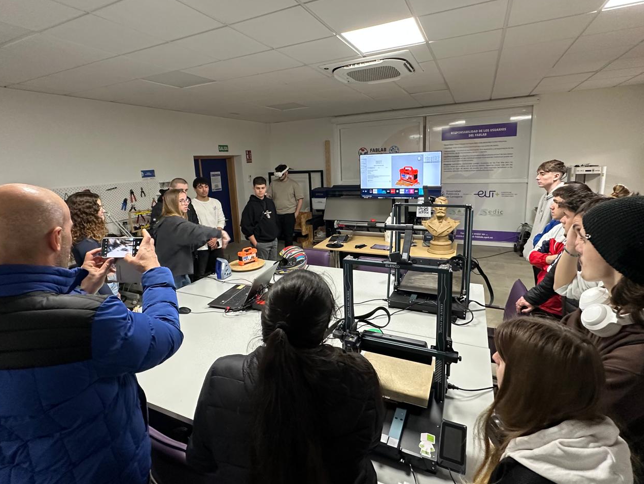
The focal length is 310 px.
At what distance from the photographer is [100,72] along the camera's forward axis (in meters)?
2.81

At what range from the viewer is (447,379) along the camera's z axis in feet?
4.24

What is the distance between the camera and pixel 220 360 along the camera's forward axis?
0.95 metres

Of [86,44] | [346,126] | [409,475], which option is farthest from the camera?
[346,126]

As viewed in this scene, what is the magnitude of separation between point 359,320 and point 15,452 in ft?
4.33

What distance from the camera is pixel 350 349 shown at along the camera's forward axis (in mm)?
1265

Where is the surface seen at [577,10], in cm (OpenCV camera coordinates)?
(171, -155, 195)

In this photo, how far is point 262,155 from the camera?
7.21 meters

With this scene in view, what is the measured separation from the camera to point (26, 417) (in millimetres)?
785

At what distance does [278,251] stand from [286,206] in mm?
767

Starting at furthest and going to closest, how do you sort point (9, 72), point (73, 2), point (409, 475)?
point (9, 72) > point (73, 2) > point (409, 475)

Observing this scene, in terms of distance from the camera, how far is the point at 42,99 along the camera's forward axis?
3.39m

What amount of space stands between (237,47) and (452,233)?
284 cm

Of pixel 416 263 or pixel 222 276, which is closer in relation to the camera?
pixel 416 263

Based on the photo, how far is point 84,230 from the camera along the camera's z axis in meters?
2.30

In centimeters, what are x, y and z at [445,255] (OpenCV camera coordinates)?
(130, 13, 327)

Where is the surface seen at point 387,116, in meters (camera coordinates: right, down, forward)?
(1.33, -2.56, 6.09)

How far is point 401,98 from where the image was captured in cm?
486

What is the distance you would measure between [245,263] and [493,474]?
2516 mm

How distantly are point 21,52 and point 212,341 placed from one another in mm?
2601

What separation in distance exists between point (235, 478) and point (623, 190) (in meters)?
3.19

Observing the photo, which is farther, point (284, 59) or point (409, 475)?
point (284, 59)

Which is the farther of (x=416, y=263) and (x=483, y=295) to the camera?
(x=483, y=295)
